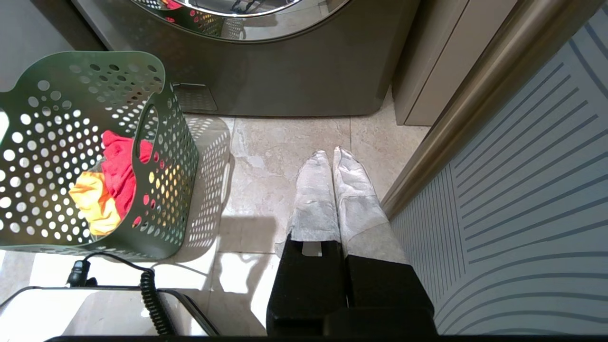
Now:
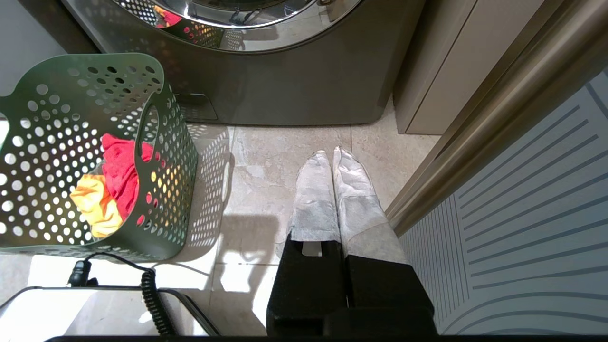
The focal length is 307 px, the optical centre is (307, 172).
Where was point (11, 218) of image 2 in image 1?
[8, 215]
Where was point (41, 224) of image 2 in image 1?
[38, 221]
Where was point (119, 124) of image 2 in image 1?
[121, 121]
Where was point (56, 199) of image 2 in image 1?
[54, 196]
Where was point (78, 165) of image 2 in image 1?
[78, 162]
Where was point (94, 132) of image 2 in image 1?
[95, 128]
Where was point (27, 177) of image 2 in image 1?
[26, 174]
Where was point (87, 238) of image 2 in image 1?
[85, 235]
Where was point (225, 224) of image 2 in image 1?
[224, 225]
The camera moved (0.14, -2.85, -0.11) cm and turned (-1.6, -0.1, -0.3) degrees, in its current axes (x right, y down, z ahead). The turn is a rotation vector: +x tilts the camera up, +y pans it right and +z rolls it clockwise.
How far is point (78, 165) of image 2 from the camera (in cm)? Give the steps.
In image 1: (78, 162)
Lens distortion: small
Without the rotation = (78, 162) rotated by (1.6, 0.1, 0.3) degrees = (79, 152)
Parallax in y = 152 - 165 = -13 px
Pixels from centre = 152 - 172 = -20 px
Depth = (focal length * move down - pixels from centre * move ahead) / parallax = (307 * (-2.85) - (-20) * (-0.11)) / (-13) = (-874.95 - 2.2) / (-13) = -877.15 / (-13) = 67.5 cm
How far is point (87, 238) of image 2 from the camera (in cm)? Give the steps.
In image 1: (85, 235)
Lens distortion: small
Without the rotation = (85, 235) rotated by (1.6, 0.1, 0.3) degrees = (87, 225)
Parallax in y = 225 - 238 = -13 px
Pixels from centre = 225 - 172 = 53 px
Depth = (focal length * move down - pixels from centre * move ahead) / parallax = (307 * (-2.85) - 53 * (-0.11)) / (-13) = (-874.95 - (-5.83)) / (-13) = -869.12 / (-13) = 66.9 cm
